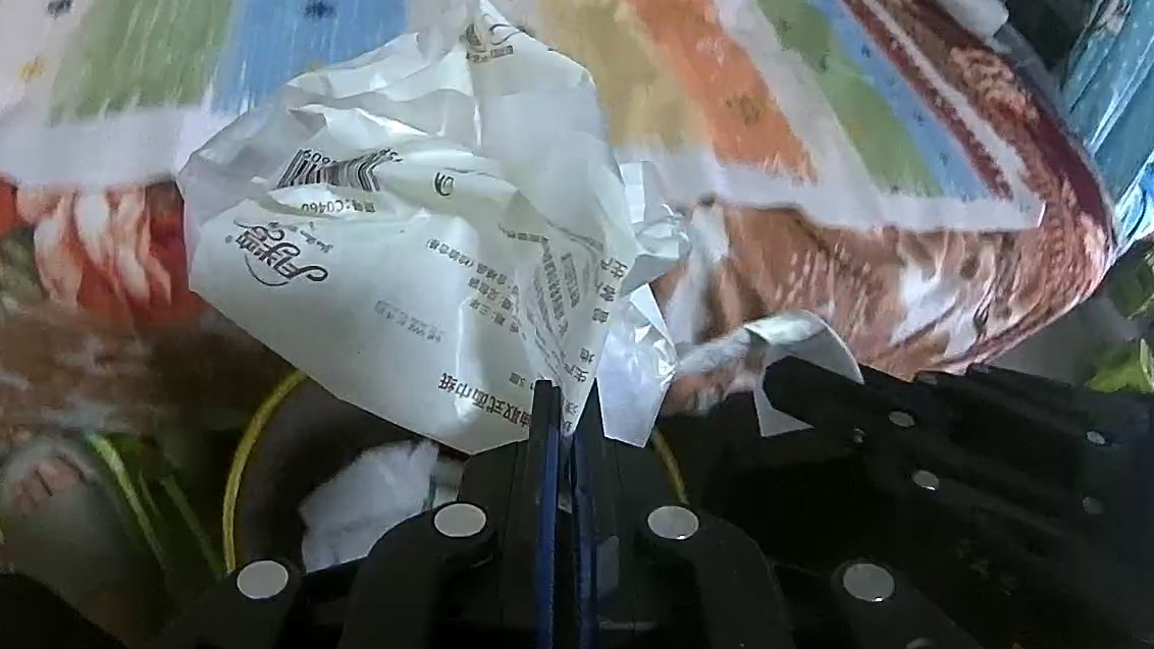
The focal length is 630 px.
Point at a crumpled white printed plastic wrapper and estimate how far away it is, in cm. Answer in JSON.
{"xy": [432, 229], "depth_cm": 13.7}
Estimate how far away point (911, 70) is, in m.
0.711
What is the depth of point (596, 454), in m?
0.099
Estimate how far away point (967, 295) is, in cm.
53.1
